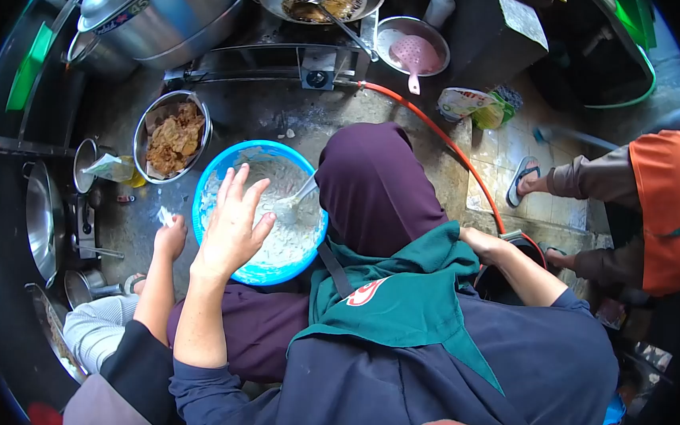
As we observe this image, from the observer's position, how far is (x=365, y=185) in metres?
0.297

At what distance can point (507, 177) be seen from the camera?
2.789ft

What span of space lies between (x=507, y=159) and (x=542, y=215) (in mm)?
343

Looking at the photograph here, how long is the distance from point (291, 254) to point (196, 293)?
30.5 centimetres

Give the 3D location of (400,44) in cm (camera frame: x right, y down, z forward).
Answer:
(19.8, -55.2, 64.6)

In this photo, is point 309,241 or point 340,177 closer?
point 340,177

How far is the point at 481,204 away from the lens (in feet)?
2.750

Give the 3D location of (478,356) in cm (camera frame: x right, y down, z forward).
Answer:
(10.9, 11.3, 14.5)

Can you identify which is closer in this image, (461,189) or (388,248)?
(388,248)

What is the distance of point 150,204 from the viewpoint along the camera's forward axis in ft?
2.322

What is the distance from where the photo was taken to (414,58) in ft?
2.066

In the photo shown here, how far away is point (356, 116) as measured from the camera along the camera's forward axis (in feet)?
2.358

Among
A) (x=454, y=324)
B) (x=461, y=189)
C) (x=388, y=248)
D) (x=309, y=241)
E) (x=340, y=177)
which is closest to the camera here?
(x=454, y=324)

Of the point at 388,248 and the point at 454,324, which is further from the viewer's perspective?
the point at 388,248

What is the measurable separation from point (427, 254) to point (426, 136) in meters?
0.530

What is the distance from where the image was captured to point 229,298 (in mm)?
355

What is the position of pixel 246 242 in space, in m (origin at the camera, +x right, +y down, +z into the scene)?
(-0.117, 0.037, 0.290)

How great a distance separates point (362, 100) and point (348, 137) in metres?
0.501

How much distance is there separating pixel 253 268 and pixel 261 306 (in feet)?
0.522

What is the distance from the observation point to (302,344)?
21.7 centimetres

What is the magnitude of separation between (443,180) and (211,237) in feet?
2.277

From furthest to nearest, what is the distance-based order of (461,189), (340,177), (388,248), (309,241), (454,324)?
(461,189) → (309,241) → (388,248) → (340,177) → (454,324)

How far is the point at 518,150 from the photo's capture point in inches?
33.53
